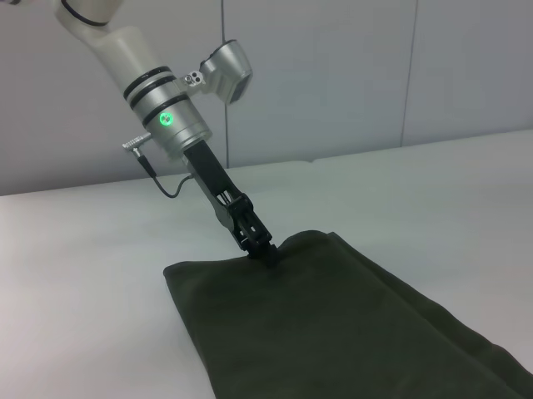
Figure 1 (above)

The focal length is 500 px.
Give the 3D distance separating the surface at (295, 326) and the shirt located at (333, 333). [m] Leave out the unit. 0.036
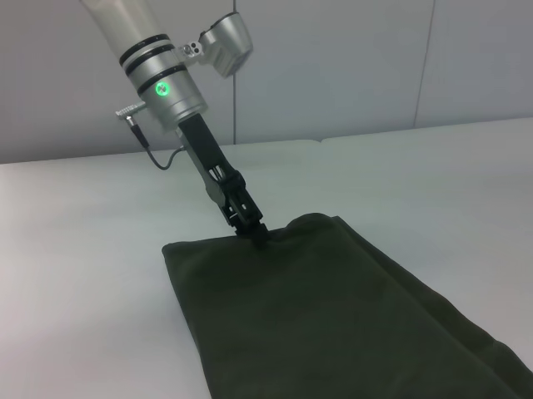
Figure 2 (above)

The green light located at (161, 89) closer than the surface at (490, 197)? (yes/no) yes
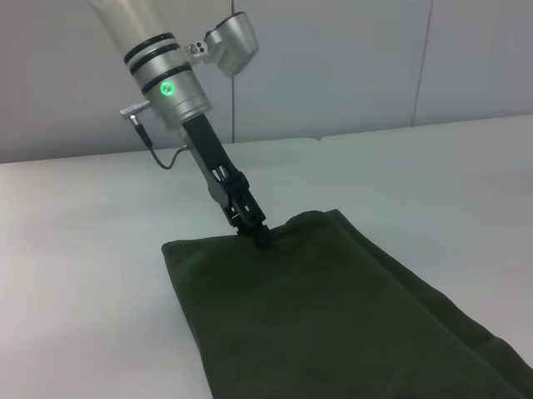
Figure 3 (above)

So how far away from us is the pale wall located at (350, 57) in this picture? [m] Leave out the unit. 0.943
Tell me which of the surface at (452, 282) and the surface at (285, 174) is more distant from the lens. surface at (285, 174)
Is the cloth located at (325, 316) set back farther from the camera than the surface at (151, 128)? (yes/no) no
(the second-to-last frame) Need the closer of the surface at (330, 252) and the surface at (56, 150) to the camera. surface at (330, 252)
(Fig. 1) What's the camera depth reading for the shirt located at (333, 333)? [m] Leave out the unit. 0.472
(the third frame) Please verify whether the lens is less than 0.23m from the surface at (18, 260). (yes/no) no
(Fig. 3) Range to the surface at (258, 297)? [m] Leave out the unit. 0.484
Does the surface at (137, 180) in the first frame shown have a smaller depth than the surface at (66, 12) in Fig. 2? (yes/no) no
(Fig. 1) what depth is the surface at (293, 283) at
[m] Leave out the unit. 0.545
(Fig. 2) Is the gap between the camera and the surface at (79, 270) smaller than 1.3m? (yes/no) yes
